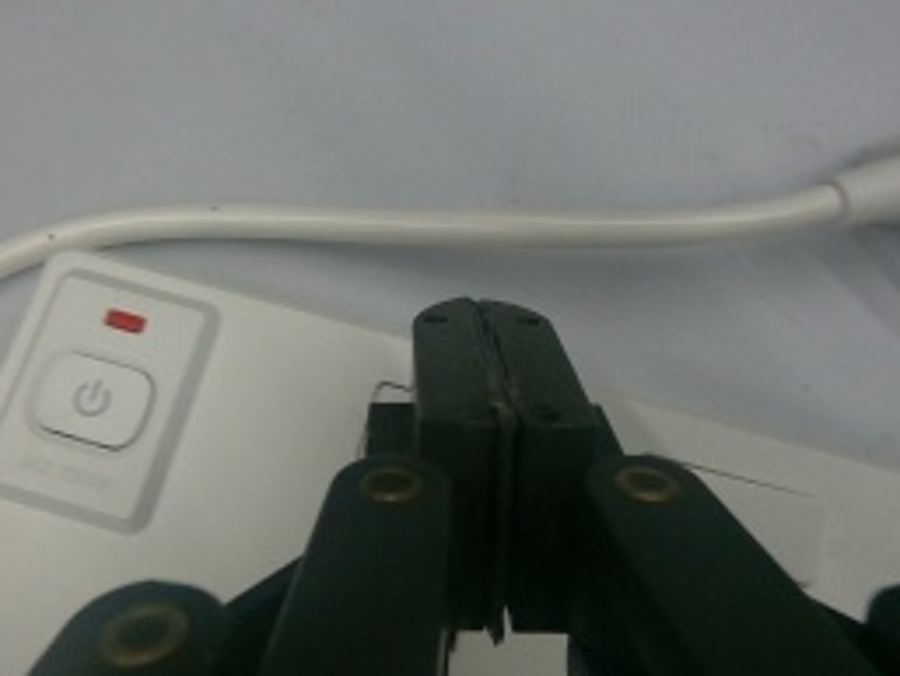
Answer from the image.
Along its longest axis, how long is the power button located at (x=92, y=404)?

1.8 centimeters

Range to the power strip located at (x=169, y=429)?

12.3 centimeters

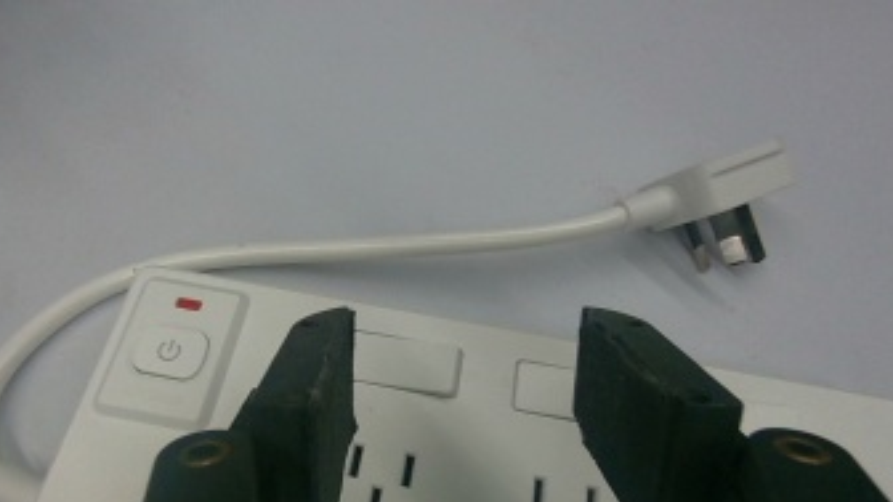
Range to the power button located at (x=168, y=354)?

14.5 centimeters

